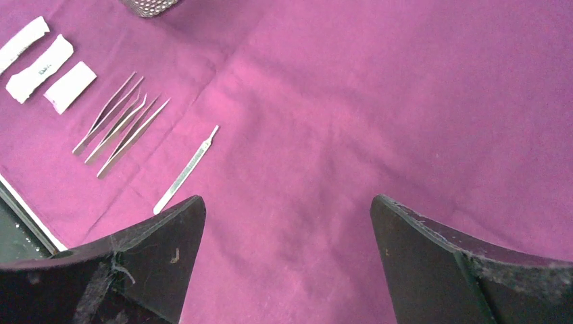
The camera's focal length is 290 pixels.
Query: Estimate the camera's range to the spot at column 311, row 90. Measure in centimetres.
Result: 33.8 centimetres, roughly.
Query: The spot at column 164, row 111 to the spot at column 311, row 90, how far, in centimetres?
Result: 18.9 centimetres or so.
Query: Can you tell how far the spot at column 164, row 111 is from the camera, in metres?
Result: Close to 0.372 metres.
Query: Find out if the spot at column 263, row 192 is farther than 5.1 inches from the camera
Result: Yes
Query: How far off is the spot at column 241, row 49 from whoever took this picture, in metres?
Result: Roughly 0.371 metres from the viewpoint.
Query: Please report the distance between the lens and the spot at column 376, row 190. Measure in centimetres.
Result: I'd say 29.6 centimetres.
